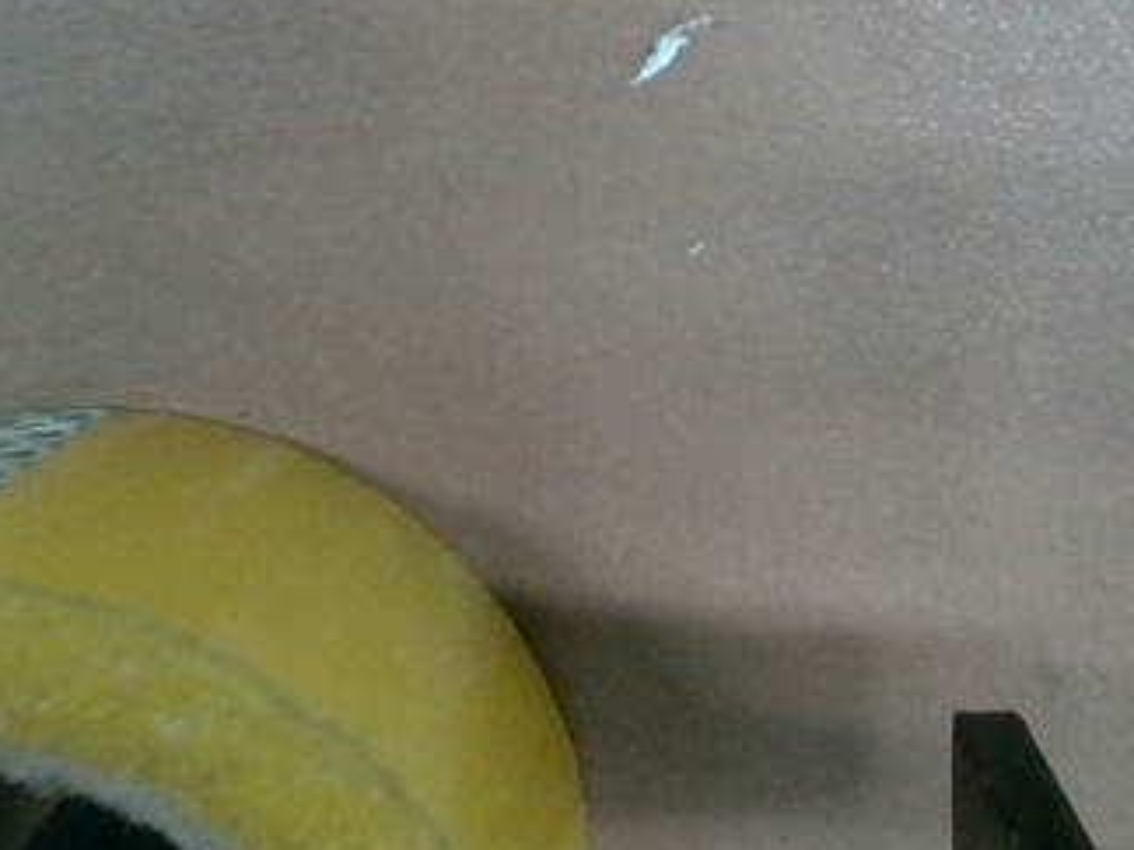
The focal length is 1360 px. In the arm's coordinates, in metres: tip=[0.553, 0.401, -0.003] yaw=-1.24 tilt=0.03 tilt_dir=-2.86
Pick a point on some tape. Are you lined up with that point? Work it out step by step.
Tape: at (148, 613)
Going straight down, the gripper lands at: (577, 746)
Gap right in the image ~ -0.031 m
Gap up in the image ~ 0.038 m
Image right, in the arm's axes = (cos(yaw), sin(yaw)) = (cos(-1.24), sin(-1.24)) = (0.325, -0.946)
Image up, in the arm's axes = (-sin(yaw), cos(yaw)) = (0.946, 0.325)
Move = gap right * image right + gap up * image up = -0.031 * (0.325, -0.946) + 0.038 * (0.946, 0.325) = (0.026, 0.042) m
Target = tip + move = (0.553, 0.401) + (0.026, 0.042) = (0.579, 0.443) m
Distance to move = sqrt(0.026**2 + 0.042**2) = 0.049 m
Lined up (within 0.02 m)? 0.049 >= 0.02, so no
